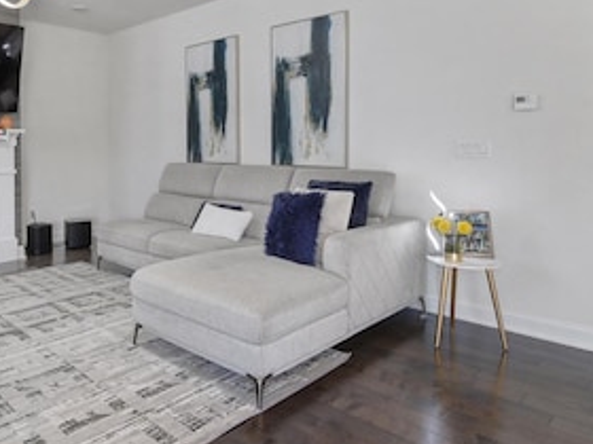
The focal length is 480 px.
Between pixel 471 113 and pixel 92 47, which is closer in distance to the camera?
pixel 471 113

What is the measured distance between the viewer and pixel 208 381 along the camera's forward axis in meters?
2.45

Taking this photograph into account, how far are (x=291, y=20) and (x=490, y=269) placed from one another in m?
2.50

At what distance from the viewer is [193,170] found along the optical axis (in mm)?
4681

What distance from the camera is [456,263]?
9.56 feet

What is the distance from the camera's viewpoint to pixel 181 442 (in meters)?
1.97

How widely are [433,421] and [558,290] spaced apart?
1.38 m

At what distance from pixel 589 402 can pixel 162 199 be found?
11.7ft

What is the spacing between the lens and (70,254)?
4.94m

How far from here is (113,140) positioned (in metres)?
5.79

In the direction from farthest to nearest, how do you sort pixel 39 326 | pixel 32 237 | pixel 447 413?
1. pixel 32 237
2. pixel 39 326
3. pixel 447 413

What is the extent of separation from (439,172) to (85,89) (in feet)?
14.2

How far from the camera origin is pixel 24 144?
497cm

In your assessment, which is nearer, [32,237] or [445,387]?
[445,387]

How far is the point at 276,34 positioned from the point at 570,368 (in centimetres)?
313

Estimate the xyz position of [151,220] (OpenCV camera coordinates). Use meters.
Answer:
(-1.45, -0.04, 4.55)

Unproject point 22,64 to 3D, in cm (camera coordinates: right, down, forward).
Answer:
(-303, -174, 467)

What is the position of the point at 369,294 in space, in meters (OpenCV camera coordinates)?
(0.38, 0.39, 2.94)

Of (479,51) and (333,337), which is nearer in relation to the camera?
(333,337)

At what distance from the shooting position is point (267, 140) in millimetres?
4349

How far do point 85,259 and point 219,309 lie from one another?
309 cm

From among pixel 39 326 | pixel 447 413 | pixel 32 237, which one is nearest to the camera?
pixel 447 413

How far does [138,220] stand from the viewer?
4.46 metres
